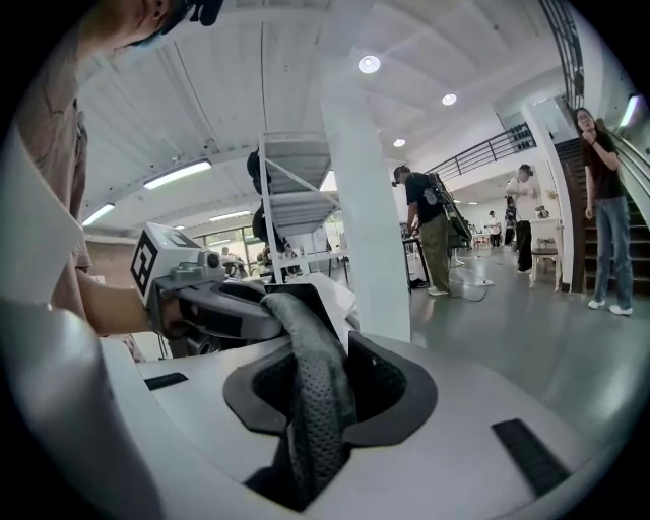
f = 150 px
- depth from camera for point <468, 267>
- Approx. 231.4 cm.
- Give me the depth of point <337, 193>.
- Approx. 88.9 cm.
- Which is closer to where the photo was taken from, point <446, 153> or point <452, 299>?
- Point <452, 299>.
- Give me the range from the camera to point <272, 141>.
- Approx. 82.9 cm.
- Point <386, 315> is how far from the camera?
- Approx. 78.4 cm.
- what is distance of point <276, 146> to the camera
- Approx. 89.0 cm.
